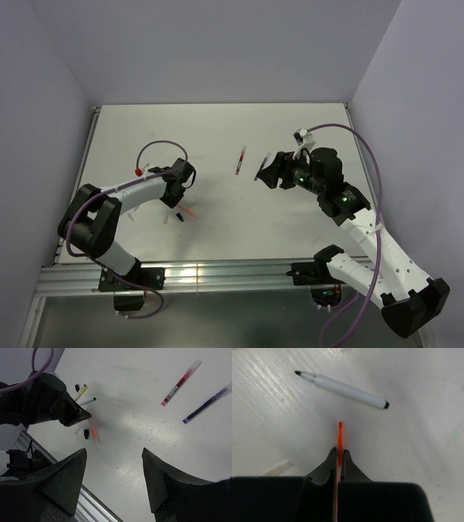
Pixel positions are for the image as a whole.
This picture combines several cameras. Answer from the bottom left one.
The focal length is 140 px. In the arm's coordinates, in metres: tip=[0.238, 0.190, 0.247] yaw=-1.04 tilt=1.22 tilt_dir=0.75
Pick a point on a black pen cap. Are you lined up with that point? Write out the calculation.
Black pen cap: at (86, 433)
Going straight down, the gripper lands at: (168, 465)
Error right in the picture ≈ -0.262 m
Error up in the picture ≈ 0.114 m
Picture right, in the arm's axes = (cos(yaw), sin(yaw)) = (cos(-1.04), sin(-1.04)) = (0.506, -0.862)
Picture up, in the arm's axes = (-sin(yaw), cos(yaw)) = (0.862, 0.506)
Move = error right × picture right + error up × picture up = -0.262 × (0.506, -0.862) + 0.114 × (0.862, 0.506) = (-0.034, 0.284) m
Target = tip + move = (0.238, 0.190) + (-0.034, 0.284) = (0.204, 0.474) m
Distance to move = √((-0.034)² + 0.284²) = 0.286 m
Lined up (within 0.02 m)? 0.286 ≥ 0.02, so no
